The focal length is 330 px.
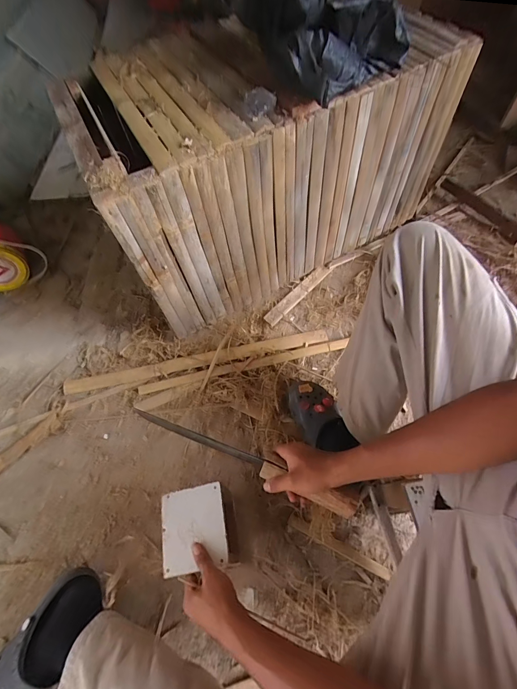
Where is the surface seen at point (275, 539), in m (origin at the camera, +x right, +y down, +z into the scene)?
(0.035, 0.393, 0.654)

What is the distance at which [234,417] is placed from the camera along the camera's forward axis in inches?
29.94

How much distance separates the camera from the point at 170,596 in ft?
1.975

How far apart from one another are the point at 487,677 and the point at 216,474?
1.667 feet

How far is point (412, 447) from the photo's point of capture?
408mm

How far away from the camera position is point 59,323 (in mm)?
879

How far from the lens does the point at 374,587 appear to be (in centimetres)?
60.1

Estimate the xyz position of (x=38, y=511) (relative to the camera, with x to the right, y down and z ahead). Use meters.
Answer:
(-0.467, 0.356, 0.690)

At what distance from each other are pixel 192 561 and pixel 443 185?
1.221 meters

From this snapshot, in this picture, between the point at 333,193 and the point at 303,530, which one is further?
the point at 333,193

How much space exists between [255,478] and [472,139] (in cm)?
128.8

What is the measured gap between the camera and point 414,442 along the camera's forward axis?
40.6 cm

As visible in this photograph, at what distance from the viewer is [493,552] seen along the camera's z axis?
344 millimetres

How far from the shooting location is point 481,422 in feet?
1.200

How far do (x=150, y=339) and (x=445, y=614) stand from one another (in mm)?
749

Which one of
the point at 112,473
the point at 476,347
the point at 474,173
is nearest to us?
the point at 476,347

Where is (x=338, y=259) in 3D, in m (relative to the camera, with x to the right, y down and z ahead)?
(0.225, -0.237, 0.923)

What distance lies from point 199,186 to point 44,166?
1.078 meters

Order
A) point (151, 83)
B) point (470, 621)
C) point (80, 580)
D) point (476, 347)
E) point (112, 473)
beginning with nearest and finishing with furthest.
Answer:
point (470, 621) → point (476, 347) → point (80, 580) → point (151, 83) → point (112, 473)

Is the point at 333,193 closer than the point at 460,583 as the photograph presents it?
No

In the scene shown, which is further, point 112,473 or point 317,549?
point 112,473

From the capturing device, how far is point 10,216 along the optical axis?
1105 millimetres

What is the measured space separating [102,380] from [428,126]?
3.243ft
